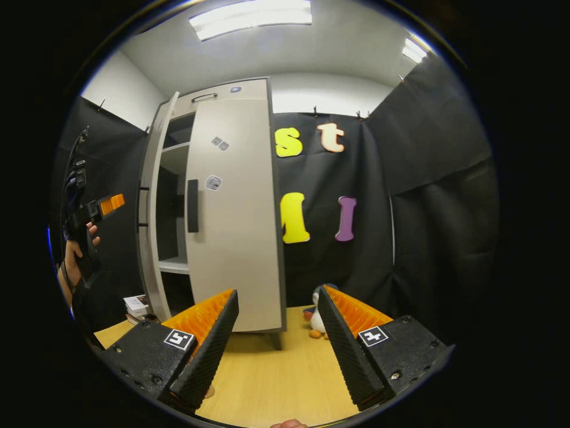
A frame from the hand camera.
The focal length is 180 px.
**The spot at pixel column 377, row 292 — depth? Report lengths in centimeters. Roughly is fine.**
96 cm

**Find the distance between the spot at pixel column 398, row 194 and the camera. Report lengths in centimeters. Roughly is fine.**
93 cm

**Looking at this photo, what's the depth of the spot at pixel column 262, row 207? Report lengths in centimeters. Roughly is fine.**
42 cm

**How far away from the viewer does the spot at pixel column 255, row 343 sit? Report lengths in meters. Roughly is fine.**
0.46 m

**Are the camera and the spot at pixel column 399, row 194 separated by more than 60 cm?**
Yes

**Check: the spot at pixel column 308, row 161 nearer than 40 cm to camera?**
No

